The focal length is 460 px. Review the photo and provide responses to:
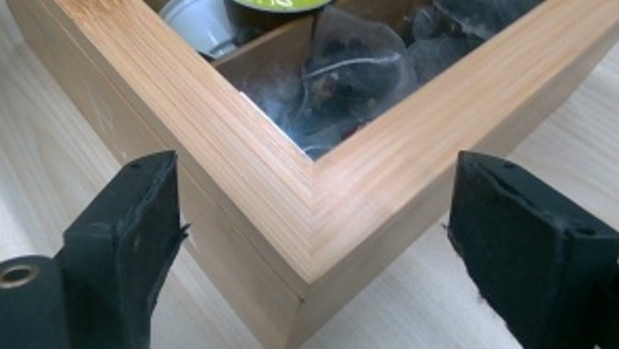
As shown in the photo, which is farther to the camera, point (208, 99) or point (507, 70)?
point (507, 70)

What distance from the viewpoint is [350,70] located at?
0.600 feet

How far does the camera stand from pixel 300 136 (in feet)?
0.610

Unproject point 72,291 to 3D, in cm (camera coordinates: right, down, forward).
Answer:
(-3.5, 1.7, 6.5)

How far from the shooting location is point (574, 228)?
7.0 centimetres

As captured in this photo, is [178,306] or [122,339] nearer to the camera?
[122,339]

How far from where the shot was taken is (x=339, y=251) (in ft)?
0.350

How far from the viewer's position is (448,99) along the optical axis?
14.0cm

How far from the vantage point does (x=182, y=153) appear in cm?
12.2

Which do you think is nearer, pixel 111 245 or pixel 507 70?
pixel 111 245

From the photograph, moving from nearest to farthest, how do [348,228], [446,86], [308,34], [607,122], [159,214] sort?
[159,214] → [348,228] → [446,86] → [308,34] → [607,122]

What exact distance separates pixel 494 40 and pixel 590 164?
132mm

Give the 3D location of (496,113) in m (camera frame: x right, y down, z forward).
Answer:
(0.055, -0.018, 0.139)

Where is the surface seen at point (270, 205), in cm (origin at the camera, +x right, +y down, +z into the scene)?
(-1.0, 0.8, 11.1)

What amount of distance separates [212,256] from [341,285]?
47 millimetres

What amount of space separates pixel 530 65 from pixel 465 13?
59 millimetres

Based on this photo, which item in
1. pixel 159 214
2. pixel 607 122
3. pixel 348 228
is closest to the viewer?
pixel 159 214

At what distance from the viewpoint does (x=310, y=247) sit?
10.6cm

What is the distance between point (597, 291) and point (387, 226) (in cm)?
5.2

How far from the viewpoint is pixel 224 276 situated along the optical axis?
0.162 metres

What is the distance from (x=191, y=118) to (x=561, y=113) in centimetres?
23.1

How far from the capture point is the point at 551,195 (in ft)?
0.261

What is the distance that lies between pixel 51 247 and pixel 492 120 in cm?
17.6
